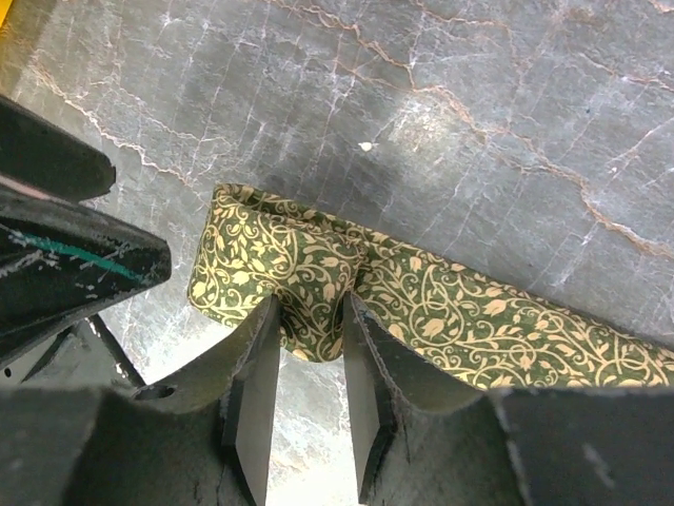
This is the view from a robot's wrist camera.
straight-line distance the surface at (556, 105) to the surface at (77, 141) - 0.150 metres.
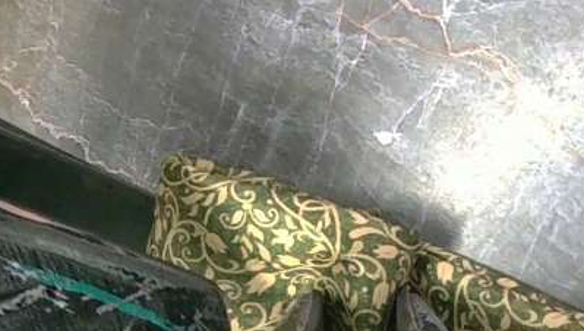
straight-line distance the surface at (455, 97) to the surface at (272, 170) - 0.055 metres.
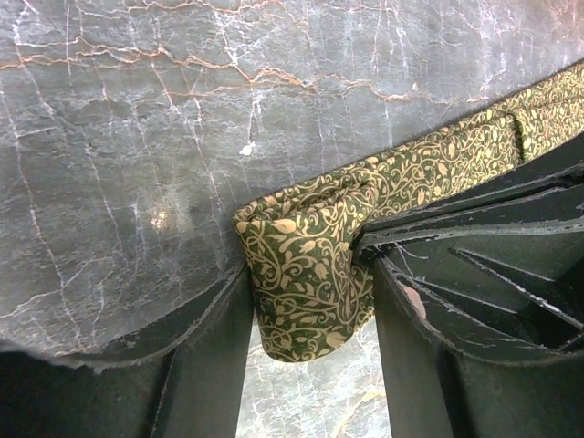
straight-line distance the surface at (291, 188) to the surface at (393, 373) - 0.081 metres.
